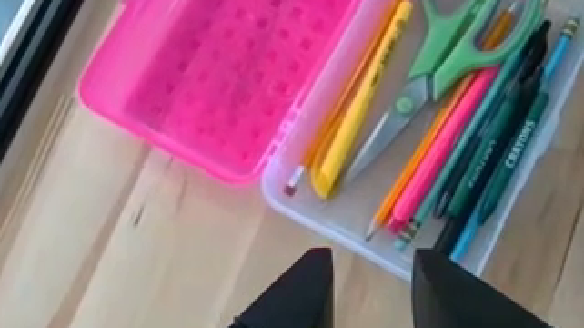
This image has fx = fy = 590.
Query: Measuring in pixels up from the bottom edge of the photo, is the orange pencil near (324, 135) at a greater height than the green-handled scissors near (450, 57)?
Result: no
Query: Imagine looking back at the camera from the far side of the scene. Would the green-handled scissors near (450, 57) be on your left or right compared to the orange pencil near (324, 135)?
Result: left
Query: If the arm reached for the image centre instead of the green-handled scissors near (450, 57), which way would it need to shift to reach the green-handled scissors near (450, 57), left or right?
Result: right
